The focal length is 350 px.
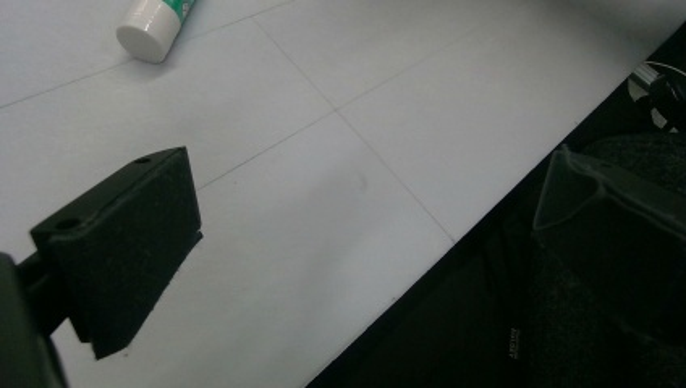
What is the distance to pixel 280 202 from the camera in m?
0.19

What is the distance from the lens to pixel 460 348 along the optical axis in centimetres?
18.4

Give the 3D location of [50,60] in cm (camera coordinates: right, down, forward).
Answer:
(-16.2, -7.4, 19.4)

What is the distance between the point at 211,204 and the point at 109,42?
0.401 ft

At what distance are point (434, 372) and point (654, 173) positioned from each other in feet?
0.66

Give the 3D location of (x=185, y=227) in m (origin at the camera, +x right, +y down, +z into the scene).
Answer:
(-0.037, 0.008, 0.083)

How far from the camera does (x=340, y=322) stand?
16.9 centimetres

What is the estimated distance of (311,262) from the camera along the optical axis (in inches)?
6.99

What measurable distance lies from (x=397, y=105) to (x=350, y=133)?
41mm

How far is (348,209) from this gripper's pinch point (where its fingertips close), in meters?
0.09

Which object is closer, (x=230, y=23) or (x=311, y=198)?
(x=311, y=198)

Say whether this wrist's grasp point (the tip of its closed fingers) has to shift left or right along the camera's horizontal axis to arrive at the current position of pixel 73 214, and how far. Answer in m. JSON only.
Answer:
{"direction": "left", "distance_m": 0.051}

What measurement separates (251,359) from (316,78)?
16.7 cm

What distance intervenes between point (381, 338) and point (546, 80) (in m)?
0.24

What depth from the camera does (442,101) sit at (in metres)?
0.24

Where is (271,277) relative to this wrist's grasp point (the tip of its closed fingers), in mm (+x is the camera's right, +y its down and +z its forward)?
(-40, 45, 63)

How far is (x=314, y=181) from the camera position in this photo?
7.75 inches

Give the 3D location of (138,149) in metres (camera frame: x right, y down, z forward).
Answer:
(-0.107, -0.023, 0.183)

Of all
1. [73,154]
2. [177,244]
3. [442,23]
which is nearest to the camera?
[177,244]

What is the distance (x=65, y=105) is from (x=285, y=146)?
4.61 inches

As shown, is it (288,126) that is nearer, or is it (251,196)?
(251,196)

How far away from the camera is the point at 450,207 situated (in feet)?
0.69

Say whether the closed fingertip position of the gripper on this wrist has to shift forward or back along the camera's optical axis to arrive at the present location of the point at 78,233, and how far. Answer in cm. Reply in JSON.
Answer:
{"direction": "back", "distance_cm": 5.3}

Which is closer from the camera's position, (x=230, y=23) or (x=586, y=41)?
(x=230, y=23)

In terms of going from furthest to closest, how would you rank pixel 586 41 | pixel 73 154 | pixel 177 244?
pixel 586 41, pixel 73 154, pixel 177 244

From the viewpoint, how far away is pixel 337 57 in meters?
0.24

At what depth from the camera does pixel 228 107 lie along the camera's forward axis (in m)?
0.20
